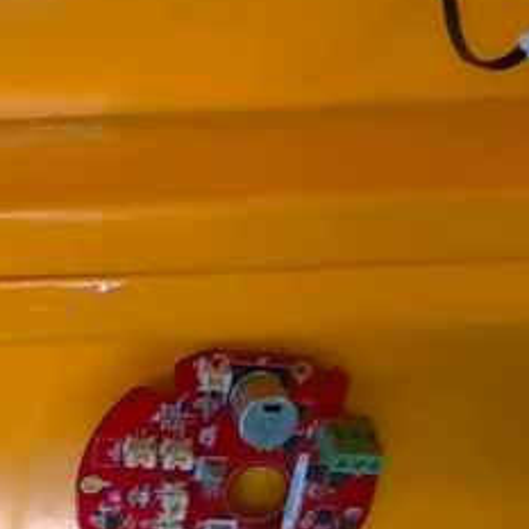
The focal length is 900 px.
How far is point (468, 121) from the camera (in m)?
0.224
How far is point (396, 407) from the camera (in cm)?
26.7
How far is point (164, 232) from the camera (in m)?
0.183
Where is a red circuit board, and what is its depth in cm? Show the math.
Location: (155, 486)
Edge pixels: (80, 519), (316, 453)
Size in pixels = √((316 − 80)² + (519 − 453)²) = 245 px
Physical size ≈ 7.3 cm
Depth = focal length × physical size ÷ size in pixels = 900 × 7.3 ÷ 245 = 26.8 cm
